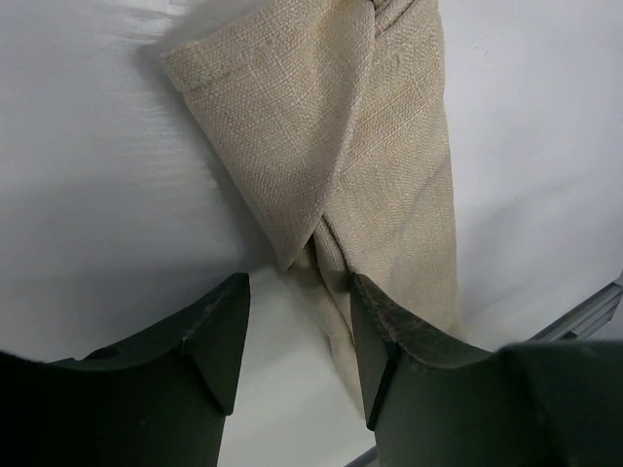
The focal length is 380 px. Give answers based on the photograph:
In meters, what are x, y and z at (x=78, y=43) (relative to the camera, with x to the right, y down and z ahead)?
(-0.059, -0.049, 0.094)

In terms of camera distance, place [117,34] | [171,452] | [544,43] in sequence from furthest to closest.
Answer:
[544,43] > [117,34] > [171,452]

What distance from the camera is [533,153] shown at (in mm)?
264

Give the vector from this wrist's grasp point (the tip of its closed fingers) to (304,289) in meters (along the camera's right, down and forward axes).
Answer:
(0.001, 0.006, 0.021)

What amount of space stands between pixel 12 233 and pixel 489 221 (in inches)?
10.20

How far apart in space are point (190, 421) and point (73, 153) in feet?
0.251

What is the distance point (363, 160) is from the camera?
0.142 metres

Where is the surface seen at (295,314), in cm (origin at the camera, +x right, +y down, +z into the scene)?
(-0.9, 3.6, 18.0)

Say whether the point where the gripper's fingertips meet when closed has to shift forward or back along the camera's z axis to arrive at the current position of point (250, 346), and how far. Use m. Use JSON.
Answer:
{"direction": "forward", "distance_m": 0.021}

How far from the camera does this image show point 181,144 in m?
0.119

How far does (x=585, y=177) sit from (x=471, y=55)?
23.8cm

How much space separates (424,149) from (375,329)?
9.4 cm

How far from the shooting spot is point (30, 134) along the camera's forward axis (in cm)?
9.5

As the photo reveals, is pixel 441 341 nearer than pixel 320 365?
Yes

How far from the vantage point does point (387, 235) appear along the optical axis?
16.7 cm

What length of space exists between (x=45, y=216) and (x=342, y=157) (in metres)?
0.089

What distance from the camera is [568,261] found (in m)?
0.410

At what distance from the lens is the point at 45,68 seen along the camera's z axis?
0.092 m

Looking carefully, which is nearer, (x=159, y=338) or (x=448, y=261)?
(x=159, y=338)

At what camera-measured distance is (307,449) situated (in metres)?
0.232

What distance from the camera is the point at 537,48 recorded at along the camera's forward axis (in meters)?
0.218

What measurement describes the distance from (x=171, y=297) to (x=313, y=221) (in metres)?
0.058

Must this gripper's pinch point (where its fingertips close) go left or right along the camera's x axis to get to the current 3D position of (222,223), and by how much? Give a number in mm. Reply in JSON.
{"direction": "left", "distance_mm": 28}

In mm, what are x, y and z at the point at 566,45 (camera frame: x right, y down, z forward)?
(158, -122, 236)

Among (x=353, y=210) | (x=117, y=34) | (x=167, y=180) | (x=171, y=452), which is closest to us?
(x=171, y=452)

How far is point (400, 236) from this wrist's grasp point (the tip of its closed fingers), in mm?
55

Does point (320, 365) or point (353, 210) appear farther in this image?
point (320, 365)
